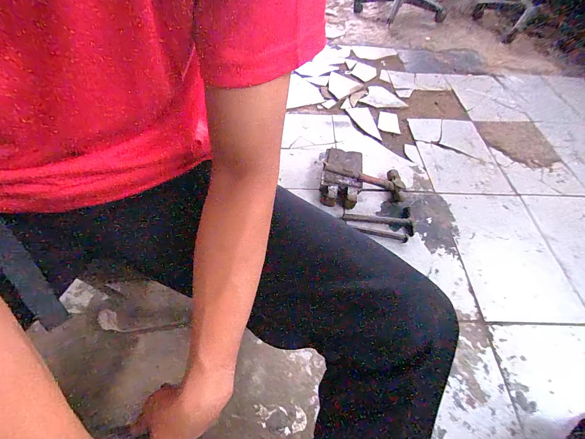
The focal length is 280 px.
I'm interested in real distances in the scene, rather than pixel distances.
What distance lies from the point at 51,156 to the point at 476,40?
6.609 feet

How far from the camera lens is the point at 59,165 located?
10.47 inches

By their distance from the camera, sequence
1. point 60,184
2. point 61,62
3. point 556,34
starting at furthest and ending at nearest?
point 556,34 → point 60,184 → point 61,62

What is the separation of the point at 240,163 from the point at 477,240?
821mm

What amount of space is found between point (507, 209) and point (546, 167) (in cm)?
28.3

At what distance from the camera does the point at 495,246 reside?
84.1cm

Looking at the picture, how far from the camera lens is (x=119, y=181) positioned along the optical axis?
0.309 metres

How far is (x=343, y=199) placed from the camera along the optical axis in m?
0.836

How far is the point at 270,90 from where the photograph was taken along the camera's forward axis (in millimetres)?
242

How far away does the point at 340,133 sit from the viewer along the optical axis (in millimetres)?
1082

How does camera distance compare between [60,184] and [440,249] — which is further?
[440,249]

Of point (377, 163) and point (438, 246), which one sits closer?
point (438, 246)

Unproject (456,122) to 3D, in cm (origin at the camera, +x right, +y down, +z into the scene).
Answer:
(65.2, -38.4, 113.0)

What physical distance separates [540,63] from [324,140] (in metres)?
1.053

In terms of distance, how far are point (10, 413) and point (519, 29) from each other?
2115 millimetres

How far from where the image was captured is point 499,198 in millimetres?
918

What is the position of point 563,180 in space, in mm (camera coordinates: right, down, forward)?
(965, -137, 1012)

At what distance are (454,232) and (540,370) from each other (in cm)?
36.6

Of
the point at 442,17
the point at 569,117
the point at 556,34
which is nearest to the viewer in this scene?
the point at 569,117

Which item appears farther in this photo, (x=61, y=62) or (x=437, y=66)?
(x=437, y=66)

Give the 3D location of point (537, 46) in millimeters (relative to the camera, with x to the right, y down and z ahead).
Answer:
(1105, -777, 1282)

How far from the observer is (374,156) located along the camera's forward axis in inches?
39.92

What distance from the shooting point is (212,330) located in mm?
272
